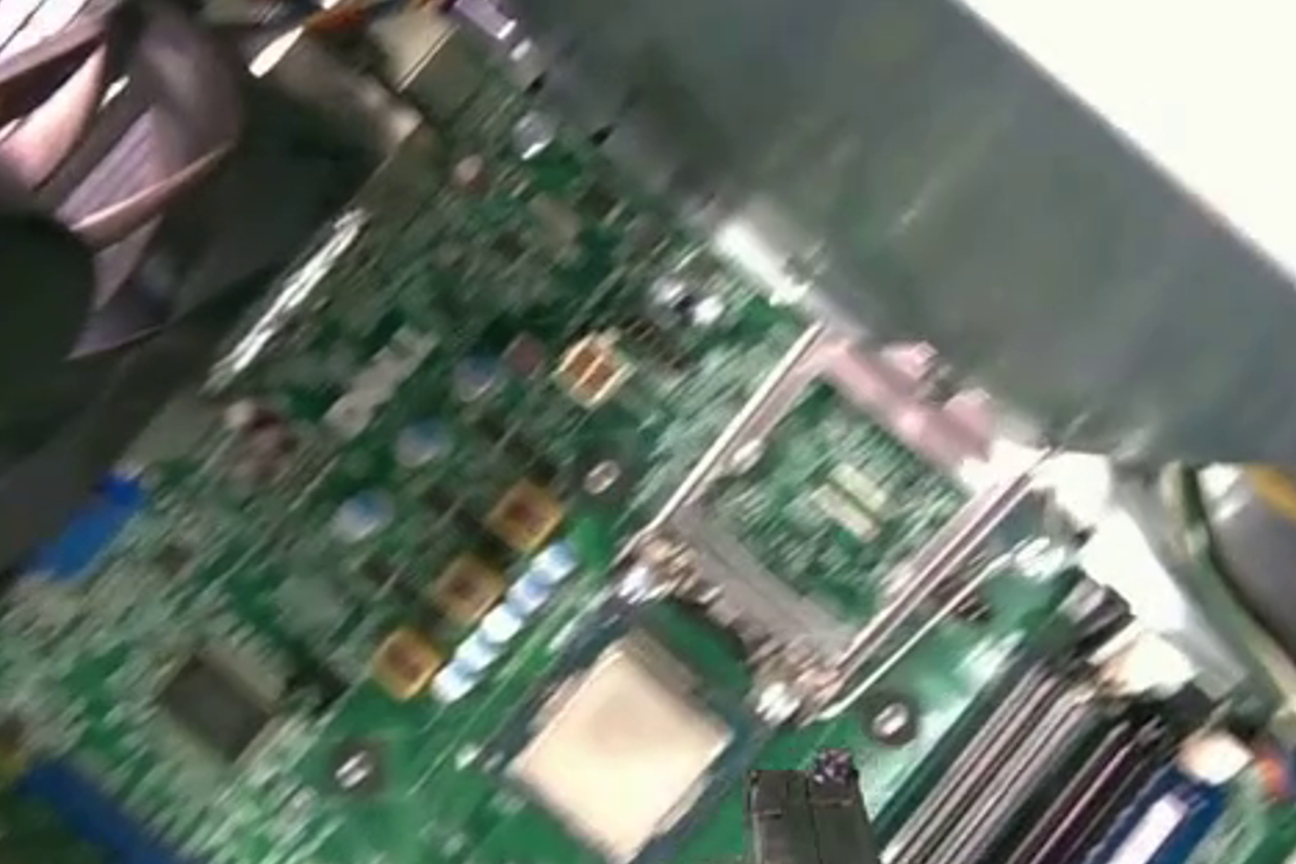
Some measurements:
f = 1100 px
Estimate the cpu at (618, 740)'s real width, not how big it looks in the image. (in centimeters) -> 3.8 centimeters
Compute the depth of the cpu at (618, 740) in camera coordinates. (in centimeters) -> 21.2 centimeters
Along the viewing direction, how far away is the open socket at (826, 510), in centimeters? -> 22.1 centimeters
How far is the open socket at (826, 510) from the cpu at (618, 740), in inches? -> 2.4 inches
